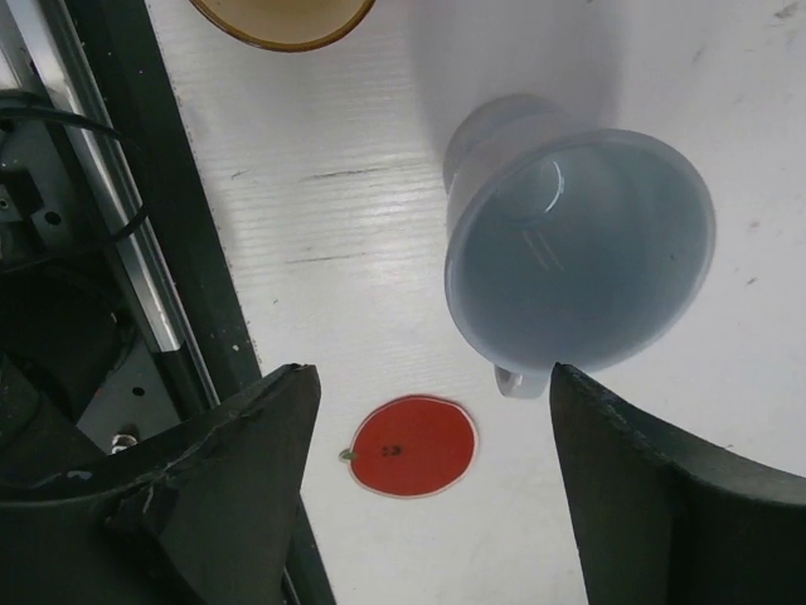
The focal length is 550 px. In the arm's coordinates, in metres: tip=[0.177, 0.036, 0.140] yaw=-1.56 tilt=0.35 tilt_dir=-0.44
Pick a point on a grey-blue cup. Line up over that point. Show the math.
Grey-blue cup: at (574, 235)
Where the gripper would land: (390, 202)
Offset right in the picture ≈ 0.073 m
Offset up in the picture ≈ -0.001 m
Picture right, in the arm's axes = (cos(yaw), sin(yaw)) = (cos(-1.56), sin(-1.56)) = (0.011, -1.000)
Picture up, in the arm's axes = (-sin(yaw), cos(yaw)) = (1.000, 0.011)
Move = offset right · picture right + offset up · picture up = 0.073 · (0.011, -1.000) + (-0.001) · (1.000, 0.011) = (0.000, -0.073) m
Target = tip + move = (0.177, 0.036) + (0.000, -0.073) = (0.177, -0.037) m
Length of the move = √(0.000² + (-0.073)²) = 0.073 m
Already lined up (within 0.02 m)? 0.073 ≥ 0.02, so no
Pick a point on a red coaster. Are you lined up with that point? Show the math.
Red coaster: at (414, 445)
Where the gripper would land: (390, 202)
Offset right in the picture ≈ 0.008 m
Offset up in the picture ≈ -0.158 m
Picture right, in the arm's axes = (cos(yaw), sin(yaw)) = (cos(-1.56), sin(-1.56)) = (0.011, -1.000)
Picture up, in the arm's axes = (-sin(yaw), cos(yaw)) = (1.000, 0.011)
Move = offset right · picture right + offset up · picture up = 0.008 · (0.011, -1.000) + (-0.158) · (1.000, 0.011) = (-0.158, -0.010) m
Target = tip + move = (0.177, 0.036) + (-0.158, -0.010) = (0.019, 0.026) m
Length of the move = √((-0.158)² + (-0.010)²) = 0.158 m
Lined up (within 0.02 m)? 0.158 ≥ 0.02, so no
